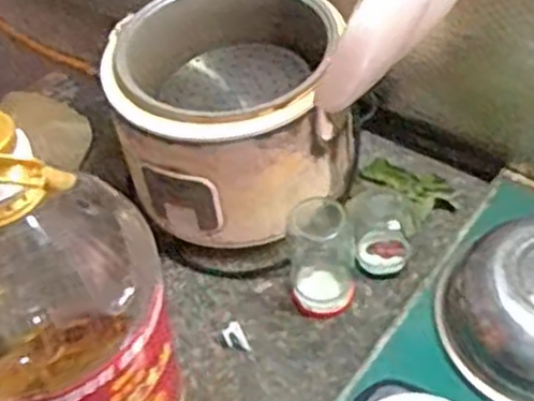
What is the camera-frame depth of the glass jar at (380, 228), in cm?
85.0
